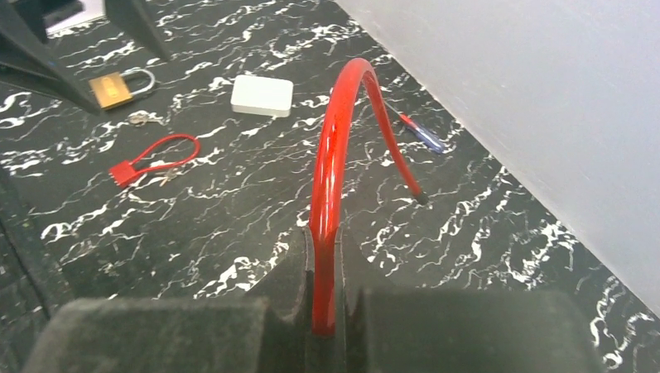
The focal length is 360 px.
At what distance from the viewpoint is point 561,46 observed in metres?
0.512

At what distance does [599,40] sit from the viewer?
47.1 centimetres

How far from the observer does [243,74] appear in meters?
0.692

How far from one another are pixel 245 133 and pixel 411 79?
1.193 feet

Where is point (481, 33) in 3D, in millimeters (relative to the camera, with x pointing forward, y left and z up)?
(595, -253, 256)

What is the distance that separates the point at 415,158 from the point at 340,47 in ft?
0.965

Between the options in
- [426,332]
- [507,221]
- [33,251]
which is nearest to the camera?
[426,332]

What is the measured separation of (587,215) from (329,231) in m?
0.654

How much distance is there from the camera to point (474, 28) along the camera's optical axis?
601 millimetres

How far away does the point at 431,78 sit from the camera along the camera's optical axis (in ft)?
2.379

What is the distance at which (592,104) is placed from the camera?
0.516 m

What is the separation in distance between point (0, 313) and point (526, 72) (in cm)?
82.8

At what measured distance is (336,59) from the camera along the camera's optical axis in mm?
744

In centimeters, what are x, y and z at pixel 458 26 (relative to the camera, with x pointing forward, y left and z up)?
(62.3, -22.4, 27.9)

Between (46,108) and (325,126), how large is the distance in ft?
2.158

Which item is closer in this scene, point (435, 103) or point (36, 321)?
point (36, 321)

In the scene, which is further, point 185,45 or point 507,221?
point 185,45

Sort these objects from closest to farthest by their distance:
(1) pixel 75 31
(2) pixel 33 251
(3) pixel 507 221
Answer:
(2) pixel 33 251 → (3) pixel 507 221 → (1) pixel 75 31

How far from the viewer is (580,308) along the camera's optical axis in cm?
58.2

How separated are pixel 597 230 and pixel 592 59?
296mm

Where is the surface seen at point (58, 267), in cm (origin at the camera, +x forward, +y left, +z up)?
(49.7, 37.8, -11.3)

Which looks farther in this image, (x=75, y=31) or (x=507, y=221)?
(x=75, y=31)

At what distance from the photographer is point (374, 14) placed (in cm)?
75.8
